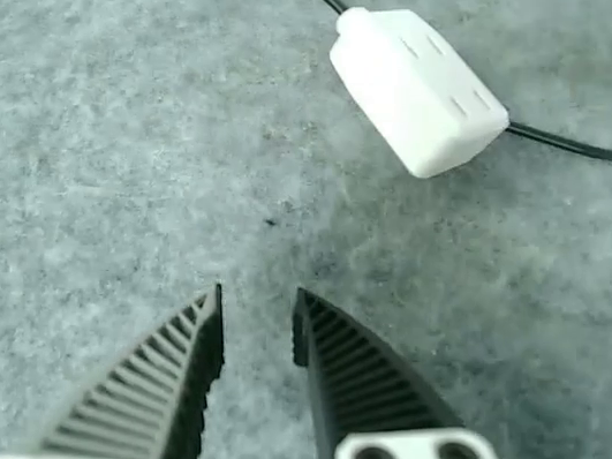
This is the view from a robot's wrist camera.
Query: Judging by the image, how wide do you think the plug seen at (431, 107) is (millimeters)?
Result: Approximately 33 mm.
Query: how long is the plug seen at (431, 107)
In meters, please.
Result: Maybe 0.058 m.
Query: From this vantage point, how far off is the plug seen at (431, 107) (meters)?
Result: 0.140 m.
